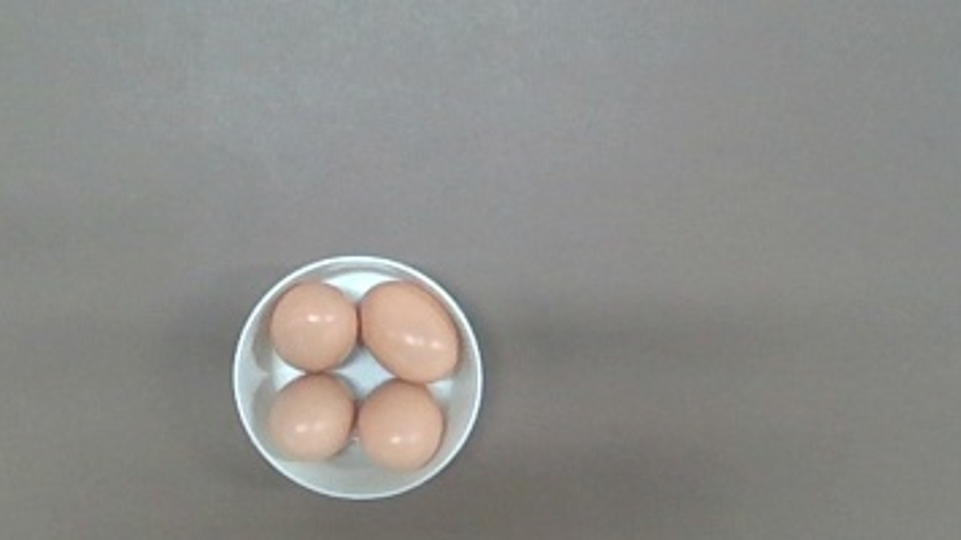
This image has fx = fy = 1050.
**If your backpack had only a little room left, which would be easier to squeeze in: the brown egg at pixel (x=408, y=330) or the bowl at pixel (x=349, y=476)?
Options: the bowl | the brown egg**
the brown egg

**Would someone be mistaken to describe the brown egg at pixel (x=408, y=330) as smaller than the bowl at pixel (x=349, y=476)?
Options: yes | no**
no

